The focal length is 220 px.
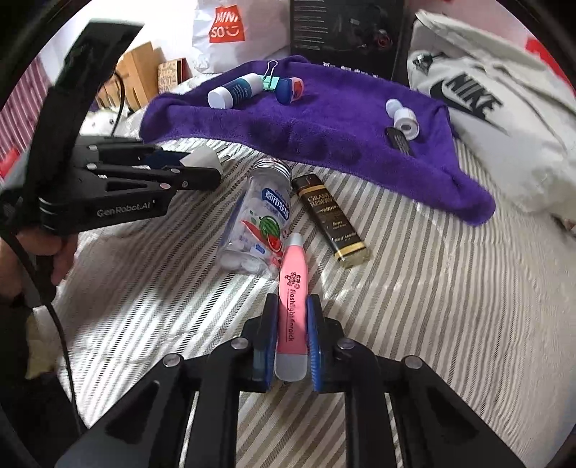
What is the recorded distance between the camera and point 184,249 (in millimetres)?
147

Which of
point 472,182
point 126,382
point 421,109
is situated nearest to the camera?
point 126,382

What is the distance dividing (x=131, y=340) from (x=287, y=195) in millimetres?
151

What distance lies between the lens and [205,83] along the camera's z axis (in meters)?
0.24

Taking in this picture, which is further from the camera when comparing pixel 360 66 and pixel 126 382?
pixel 360 66

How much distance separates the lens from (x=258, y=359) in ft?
0.22

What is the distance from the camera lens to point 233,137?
20.3 centimetres

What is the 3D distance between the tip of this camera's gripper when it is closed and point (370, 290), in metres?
0.05

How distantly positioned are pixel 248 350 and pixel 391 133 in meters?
0.23

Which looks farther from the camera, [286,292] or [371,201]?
[371,201]

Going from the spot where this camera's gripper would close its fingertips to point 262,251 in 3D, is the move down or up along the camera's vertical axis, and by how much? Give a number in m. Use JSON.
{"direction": "up", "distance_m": 0.033}

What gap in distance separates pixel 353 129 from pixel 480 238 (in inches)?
6.80

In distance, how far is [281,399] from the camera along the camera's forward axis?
0.10 metres

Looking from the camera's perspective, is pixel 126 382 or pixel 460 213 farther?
pixel 460 213

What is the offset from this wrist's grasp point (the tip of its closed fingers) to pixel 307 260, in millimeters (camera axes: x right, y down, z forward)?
(8, -26, 14)

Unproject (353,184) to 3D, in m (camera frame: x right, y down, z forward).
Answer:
(0.051, -0.051, 0.178)

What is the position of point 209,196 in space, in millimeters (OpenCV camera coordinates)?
(-70, -41, 174)

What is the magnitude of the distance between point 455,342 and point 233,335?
0.14 m

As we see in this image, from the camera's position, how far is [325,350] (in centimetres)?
7.2

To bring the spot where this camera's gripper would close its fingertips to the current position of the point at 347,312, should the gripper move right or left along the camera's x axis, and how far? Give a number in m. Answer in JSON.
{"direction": "right", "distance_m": 0.032}

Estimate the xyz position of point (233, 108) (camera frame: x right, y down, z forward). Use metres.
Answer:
(-0.079, -0.182, 0.247)

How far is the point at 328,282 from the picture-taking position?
135 millimetres

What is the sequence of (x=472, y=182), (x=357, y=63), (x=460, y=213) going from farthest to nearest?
(x=357, y=63) > (x=460, y=213) > (x=472, y=182)

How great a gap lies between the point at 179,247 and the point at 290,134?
0.417 feet

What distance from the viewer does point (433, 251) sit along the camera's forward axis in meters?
0.14

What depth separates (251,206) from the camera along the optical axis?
12.0cm

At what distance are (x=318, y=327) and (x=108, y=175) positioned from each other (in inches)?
5.64
